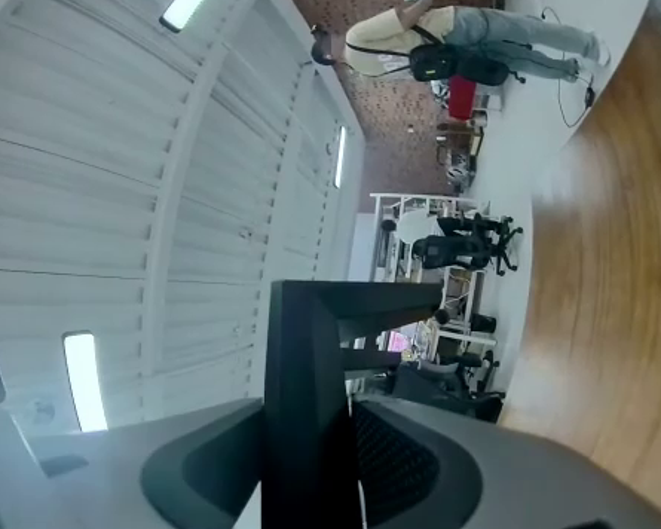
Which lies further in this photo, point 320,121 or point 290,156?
point 320,121

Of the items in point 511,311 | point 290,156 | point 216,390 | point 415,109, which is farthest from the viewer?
point 415,109

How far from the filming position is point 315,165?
384.5 cm

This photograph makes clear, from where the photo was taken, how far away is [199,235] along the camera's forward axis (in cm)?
194.7

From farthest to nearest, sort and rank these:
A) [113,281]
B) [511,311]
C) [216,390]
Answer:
[216,390] → [511,311] → [113,281]

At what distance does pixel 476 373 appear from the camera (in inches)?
87.60

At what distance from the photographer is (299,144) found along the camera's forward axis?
302.9 centimetres

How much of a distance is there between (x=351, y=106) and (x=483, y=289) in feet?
12.87

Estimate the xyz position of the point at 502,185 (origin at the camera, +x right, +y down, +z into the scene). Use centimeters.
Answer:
(229.4, -108.4, 257.4)

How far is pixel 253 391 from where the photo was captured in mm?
2826

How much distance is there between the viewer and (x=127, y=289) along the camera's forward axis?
1.33m

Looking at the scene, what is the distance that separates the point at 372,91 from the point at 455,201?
2.37m

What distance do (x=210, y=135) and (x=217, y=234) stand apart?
99.7cm

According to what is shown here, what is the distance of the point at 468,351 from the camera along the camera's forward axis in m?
2.64

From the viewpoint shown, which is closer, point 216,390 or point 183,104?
point 183,104

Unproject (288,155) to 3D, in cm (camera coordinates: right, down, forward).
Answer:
(-56.0, -154.2, 297.5)

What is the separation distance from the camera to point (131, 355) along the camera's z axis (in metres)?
1.34

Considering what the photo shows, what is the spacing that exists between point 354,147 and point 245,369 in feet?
15.64

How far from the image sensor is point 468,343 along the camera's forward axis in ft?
8.70

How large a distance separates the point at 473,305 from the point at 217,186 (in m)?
3.90

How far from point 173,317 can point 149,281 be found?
47.1 centimetres

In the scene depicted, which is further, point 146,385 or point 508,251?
point 508,251

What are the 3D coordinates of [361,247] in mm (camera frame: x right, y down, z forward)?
(851, -470, 6118)
